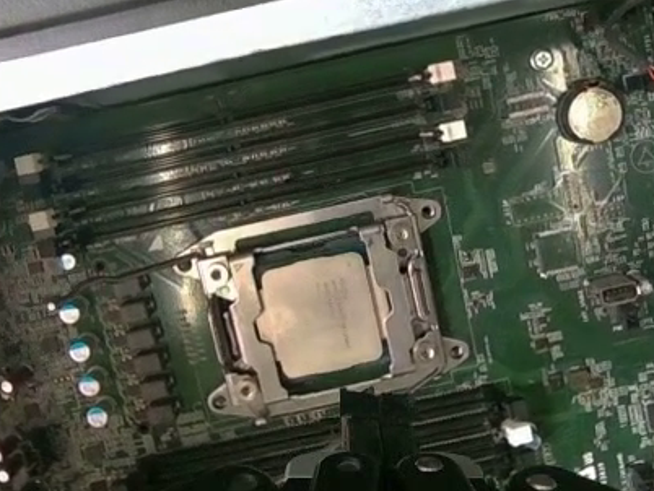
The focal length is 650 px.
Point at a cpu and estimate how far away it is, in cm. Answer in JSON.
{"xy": [322, 322], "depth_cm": 24.2}
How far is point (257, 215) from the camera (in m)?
0.245
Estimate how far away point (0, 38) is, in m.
0.091
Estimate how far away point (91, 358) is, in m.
0.250
